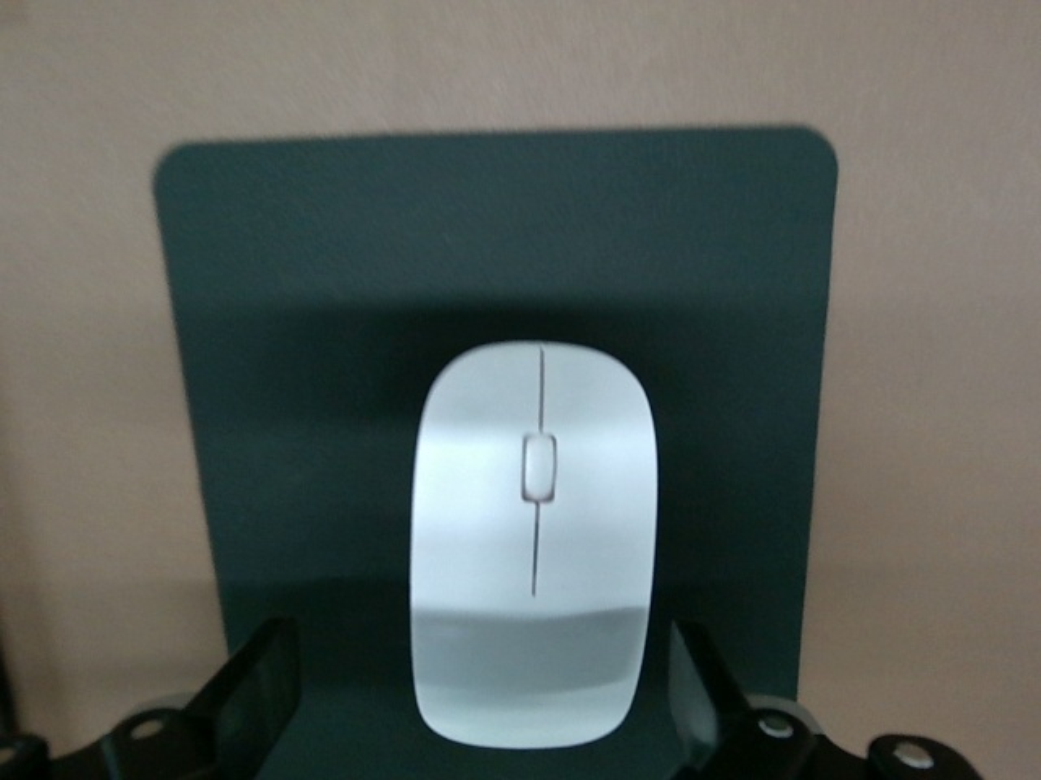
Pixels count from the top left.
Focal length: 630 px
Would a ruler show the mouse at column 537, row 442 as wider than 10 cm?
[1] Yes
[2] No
[2] No
